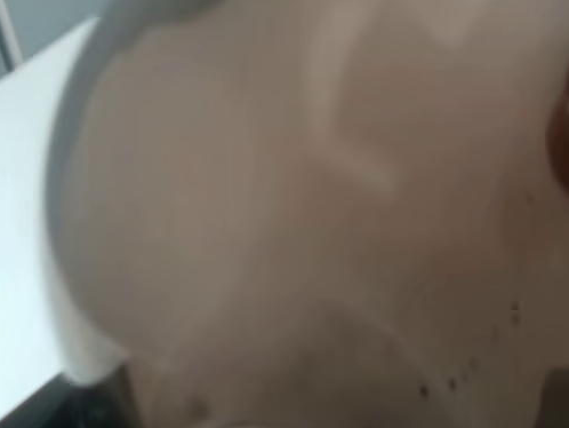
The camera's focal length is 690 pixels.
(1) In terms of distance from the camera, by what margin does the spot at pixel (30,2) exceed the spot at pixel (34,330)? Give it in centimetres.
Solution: 10.4
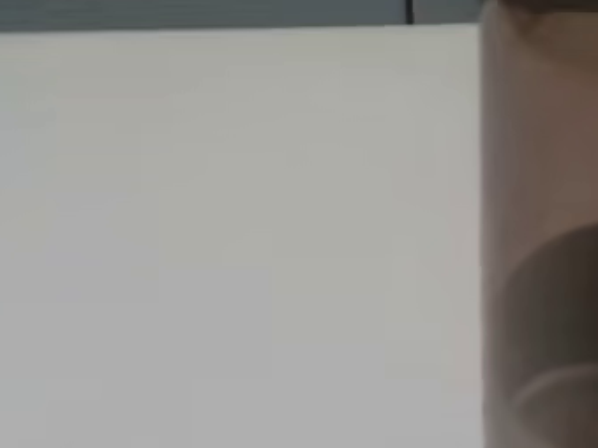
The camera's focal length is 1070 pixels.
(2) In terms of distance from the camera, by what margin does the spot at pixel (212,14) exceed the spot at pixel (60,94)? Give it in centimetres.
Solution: 23.8
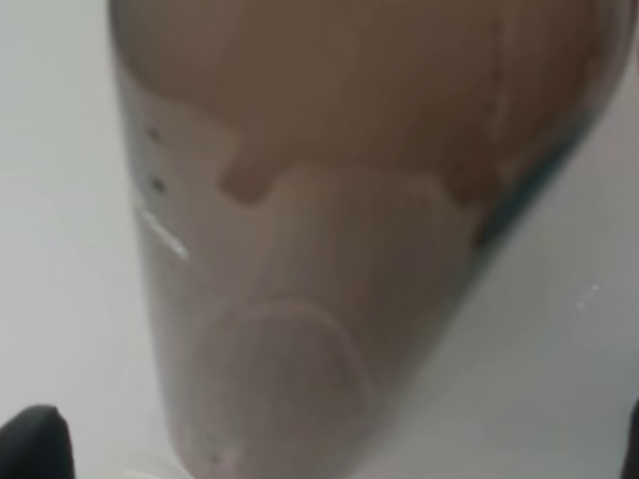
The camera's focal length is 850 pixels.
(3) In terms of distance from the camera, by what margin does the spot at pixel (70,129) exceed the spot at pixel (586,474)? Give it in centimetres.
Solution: 3.9
